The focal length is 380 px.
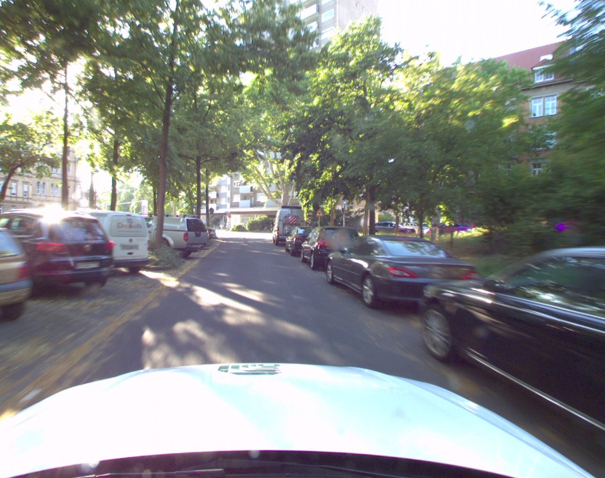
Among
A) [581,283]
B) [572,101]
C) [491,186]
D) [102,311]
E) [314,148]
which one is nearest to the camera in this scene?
[581,283]

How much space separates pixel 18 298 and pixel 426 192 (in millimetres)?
11244

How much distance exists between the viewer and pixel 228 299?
24.1 feet

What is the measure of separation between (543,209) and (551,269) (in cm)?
1121

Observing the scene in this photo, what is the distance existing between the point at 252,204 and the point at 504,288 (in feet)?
223

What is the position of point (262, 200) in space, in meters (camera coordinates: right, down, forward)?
(-7.82, -7.01, 68.93)

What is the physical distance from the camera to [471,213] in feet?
45.0

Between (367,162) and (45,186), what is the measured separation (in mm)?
67026

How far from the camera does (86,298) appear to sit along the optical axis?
22.8 ft

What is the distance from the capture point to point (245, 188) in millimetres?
70409

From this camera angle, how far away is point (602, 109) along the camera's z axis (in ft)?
22.2

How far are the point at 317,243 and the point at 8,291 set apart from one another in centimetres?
901

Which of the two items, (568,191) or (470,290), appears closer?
(470,290)

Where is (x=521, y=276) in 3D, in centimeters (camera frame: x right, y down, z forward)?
(181, 30, 359)

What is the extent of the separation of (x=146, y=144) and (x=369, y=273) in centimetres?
1567

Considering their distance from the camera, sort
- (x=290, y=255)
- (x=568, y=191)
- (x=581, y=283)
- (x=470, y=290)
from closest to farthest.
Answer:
(x=581, y=283) < (x=470, y=290) < (x=568, y=191) < (x=290, y=255)

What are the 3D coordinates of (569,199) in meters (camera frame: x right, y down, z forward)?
(6.53, -1.01, 10.68)

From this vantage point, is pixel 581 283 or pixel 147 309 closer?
pixel 581 283

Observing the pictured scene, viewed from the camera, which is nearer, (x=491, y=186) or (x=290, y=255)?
(x=491, y=186)

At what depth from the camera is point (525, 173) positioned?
45.3 ft

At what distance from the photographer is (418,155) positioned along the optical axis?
43.5 feet

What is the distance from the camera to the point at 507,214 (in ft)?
48.5

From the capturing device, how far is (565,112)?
22.7ft
